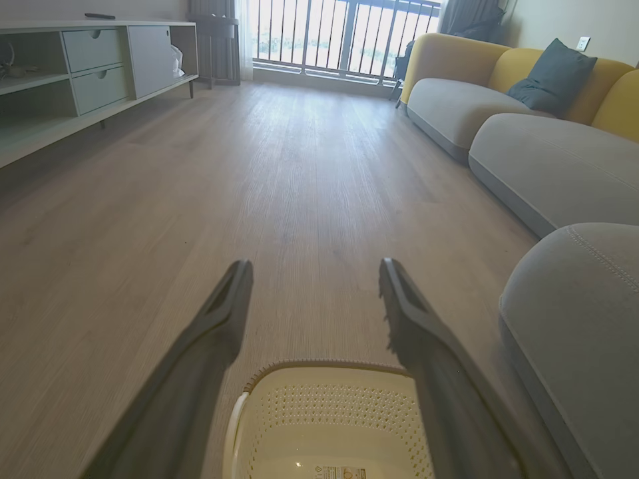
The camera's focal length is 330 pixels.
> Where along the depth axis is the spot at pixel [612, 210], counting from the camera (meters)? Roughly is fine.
about 0.9 m
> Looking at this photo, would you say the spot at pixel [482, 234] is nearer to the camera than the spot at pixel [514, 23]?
yes
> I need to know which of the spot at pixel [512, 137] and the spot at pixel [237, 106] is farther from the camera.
the spot at pixel [237, 106]
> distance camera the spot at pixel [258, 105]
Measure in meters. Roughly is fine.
about 2.6 m
